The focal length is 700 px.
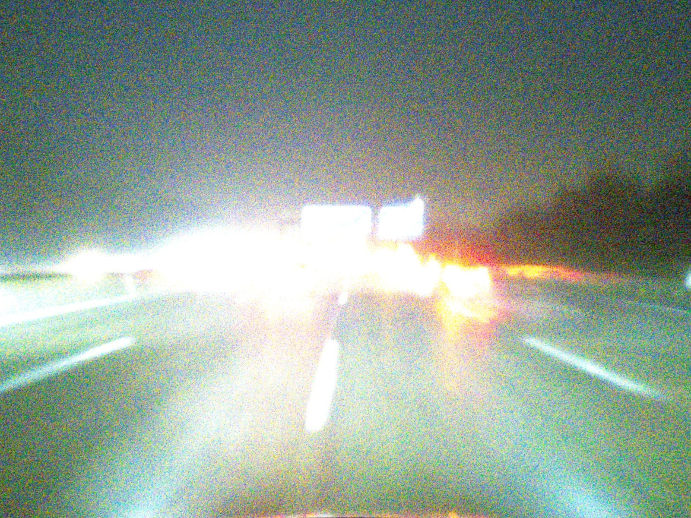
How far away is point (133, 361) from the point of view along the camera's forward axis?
9919 mm

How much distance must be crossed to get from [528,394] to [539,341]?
5.70 m

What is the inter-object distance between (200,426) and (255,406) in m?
0.95

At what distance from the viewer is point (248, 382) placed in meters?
8.39

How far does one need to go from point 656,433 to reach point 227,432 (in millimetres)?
3807

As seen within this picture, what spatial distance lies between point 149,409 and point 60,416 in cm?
82

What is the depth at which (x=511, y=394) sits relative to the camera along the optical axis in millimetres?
7902

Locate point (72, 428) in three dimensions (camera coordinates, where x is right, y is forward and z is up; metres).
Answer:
(-2.41, 6.18, -1.43)

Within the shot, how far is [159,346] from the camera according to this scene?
11629mm

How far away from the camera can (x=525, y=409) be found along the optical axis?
712 cm

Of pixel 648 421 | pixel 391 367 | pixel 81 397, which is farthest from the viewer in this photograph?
pixel 391 367

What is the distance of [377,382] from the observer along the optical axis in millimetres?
8451

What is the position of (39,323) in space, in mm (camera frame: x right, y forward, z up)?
(-6614, 15075, -1326)

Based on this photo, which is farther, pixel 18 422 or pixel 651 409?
pixel 651 409

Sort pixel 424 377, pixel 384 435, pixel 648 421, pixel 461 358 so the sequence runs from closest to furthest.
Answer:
pixel 384 435 → pixel 648 421 → pixel 424 377 → pixel 461 358

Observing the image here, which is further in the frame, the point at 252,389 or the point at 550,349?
the point at 550,349

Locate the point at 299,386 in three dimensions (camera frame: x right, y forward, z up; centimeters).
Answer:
(-53, 804, -139)

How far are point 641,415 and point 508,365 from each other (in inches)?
124

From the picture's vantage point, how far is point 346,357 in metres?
10.8

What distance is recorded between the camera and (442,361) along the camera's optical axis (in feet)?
33.7

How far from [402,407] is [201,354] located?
475cm

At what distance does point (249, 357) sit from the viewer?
1055 cm

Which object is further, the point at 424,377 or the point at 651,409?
the point at 424,377
